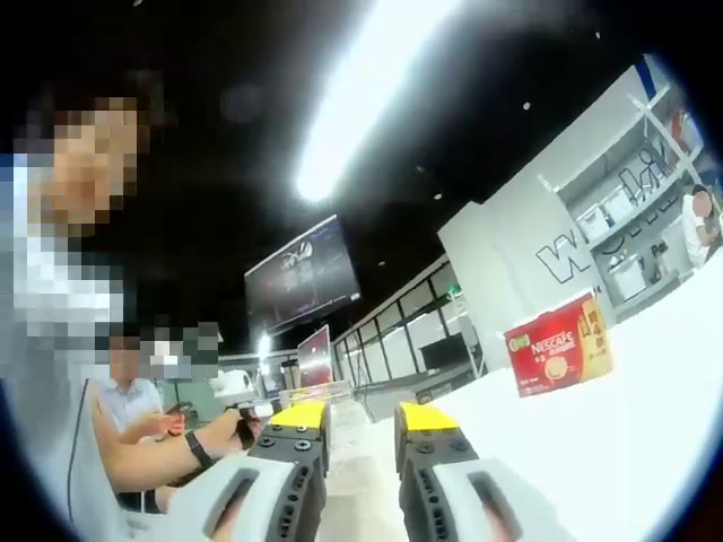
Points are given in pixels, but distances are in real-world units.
Q1. Distance, pixel 174,252 to pixel 301,283?
A1. 2.45m

Q2. What's the z-distance of pixel 174,252 from the camera?
A2. 2.20m

Q3. Estimate the camera's range to pixel 359,90.
A3. 1.19m

Q4. distance from camera to pixel 205,391?
A4. 4.06m

Q5. Out of pixel 366,378 and pixel 301,283, which one is the farther away?
A5. Pixel 366,378

